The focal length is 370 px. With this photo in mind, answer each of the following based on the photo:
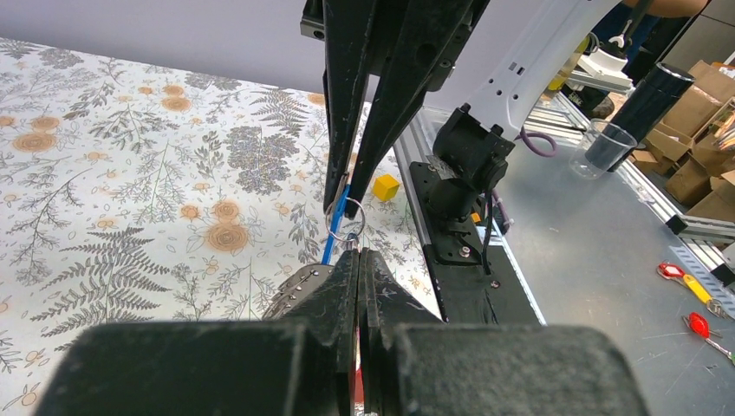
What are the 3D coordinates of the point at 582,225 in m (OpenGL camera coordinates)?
(0.349, -0.023, -0.607)

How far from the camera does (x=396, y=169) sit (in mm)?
587

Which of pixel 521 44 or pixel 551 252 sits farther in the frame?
pixel 551 252

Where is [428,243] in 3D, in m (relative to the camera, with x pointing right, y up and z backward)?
(0.077, -0.041, -0.486)

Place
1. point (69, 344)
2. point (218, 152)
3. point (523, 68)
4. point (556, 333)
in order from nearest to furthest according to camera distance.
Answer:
point (556, 333) → point (69, 344) → point (523, 68) → point (218, 152)

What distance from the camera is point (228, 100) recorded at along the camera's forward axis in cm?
60.3

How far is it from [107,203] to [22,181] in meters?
0.09

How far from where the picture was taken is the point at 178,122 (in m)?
0.53

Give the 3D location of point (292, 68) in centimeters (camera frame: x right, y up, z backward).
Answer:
(-14.3, 26.7, -69.0)

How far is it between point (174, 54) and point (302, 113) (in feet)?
0.82

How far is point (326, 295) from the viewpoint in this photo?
3.68 inches

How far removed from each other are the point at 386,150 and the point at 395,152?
18.53 inches

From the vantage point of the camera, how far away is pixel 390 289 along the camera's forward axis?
99mm

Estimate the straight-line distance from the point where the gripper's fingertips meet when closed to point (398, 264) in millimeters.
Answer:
304

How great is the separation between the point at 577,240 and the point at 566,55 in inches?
11.95

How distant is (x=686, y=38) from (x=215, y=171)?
4.75 m

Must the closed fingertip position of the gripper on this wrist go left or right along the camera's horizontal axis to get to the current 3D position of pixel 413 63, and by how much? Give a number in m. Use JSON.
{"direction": "right", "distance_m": 0.018}

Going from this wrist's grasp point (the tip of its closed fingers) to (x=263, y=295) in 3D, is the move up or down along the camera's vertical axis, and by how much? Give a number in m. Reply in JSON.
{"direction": "down", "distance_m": 0.065}

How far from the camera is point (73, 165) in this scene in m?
0.43

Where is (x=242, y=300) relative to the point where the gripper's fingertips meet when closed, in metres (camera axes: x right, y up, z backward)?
(-0.122, -0.067, -0.213)

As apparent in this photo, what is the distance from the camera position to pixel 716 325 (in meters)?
0.51

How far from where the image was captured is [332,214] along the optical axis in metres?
0.17

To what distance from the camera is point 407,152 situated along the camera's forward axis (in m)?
0.63

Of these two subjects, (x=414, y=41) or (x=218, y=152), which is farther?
(x=218, y=152)

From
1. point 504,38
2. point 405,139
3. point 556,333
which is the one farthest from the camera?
point 504,38

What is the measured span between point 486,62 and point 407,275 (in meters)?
0.50

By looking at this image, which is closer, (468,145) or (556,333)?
(556,333)
